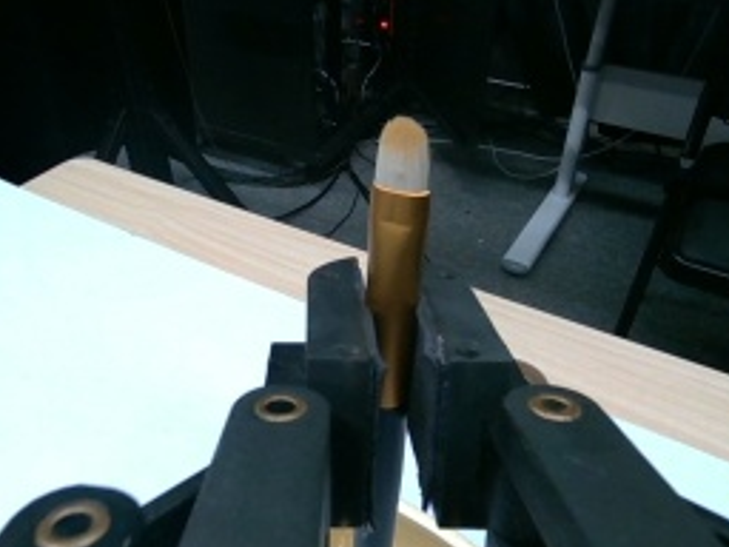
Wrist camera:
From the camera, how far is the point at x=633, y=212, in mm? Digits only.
1713
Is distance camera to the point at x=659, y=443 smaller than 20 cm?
nope
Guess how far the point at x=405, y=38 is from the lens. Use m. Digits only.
2.056
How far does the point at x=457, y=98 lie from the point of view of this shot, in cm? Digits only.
184.2
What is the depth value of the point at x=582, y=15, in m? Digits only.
1.691
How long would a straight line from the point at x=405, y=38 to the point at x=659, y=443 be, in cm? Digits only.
189.6
